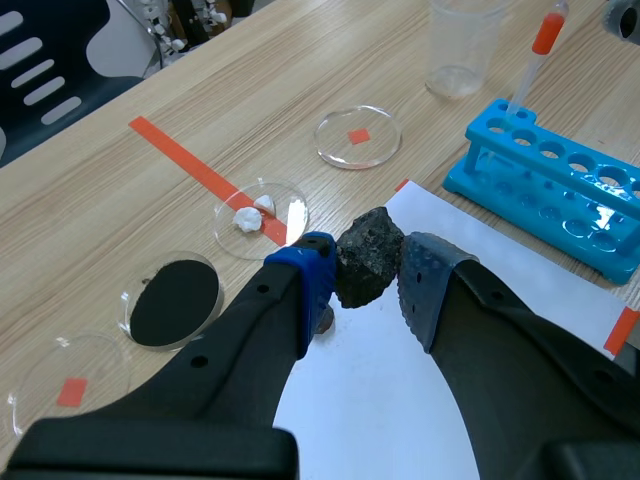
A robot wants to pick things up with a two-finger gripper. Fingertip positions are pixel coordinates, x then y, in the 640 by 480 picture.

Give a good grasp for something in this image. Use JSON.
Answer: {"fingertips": [[224, 213], [274, 235]]}

